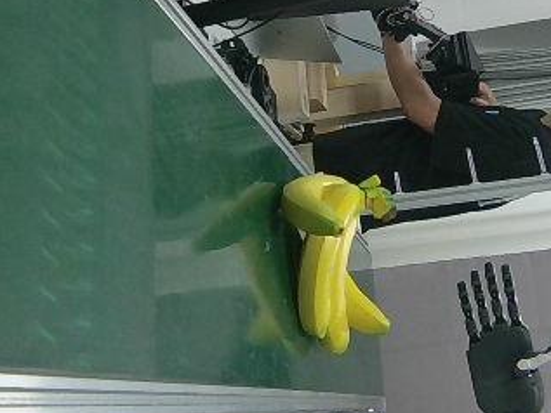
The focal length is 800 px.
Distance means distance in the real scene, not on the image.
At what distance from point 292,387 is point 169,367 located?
1.091ft

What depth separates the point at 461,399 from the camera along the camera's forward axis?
1.673 metres

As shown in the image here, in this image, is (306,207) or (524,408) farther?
(524,408)

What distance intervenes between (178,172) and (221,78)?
0.166m

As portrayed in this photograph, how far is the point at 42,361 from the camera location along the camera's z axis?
0.361m

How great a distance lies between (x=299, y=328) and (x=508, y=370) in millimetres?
521

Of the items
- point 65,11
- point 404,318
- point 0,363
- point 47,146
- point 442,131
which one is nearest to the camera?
point 0,363

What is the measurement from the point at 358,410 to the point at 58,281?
0.920m

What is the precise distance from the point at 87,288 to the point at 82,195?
0.047 metres

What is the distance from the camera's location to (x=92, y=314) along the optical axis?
41.0 cm

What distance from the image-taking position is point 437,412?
168.1 cm

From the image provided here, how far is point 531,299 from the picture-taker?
5.439 feet

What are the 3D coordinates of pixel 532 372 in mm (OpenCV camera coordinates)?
(400, 257, 1252)

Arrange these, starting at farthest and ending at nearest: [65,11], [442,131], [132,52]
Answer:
[442,131], [132,52], [65,11]

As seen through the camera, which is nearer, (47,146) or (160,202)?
(47,146)

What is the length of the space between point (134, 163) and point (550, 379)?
4.412 ft

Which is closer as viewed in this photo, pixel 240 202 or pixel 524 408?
pixel 240 202

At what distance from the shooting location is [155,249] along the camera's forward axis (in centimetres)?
49.8

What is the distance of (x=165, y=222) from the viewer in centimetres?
52.0

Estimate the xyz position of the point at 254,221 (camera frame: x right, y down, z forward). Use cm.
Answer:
(-1.9, 1.3, 74.4)

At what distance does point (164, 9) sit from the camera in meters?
0.567

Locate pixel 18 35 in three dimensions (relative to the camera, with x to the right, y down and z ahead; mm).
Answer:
(-117, -78, 368)

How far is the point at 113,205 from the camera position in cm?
44.6
